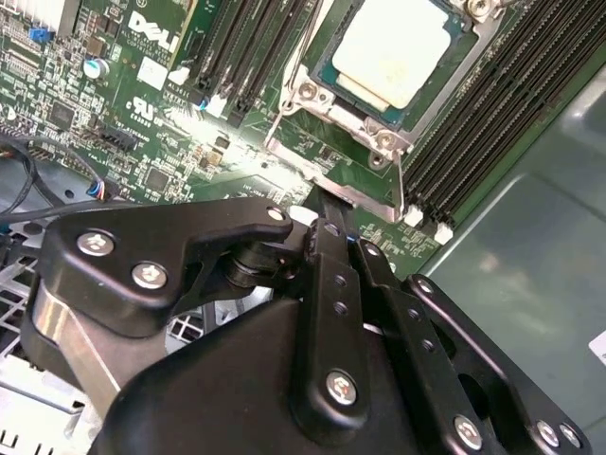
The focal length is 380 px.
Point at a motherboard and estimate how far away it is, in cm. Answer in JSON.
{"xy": [394, 104], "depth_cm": 18.3}
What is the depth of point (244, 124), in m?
0.200
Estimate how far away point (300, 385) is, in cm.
6.2
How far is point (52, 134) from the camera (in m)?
0.207
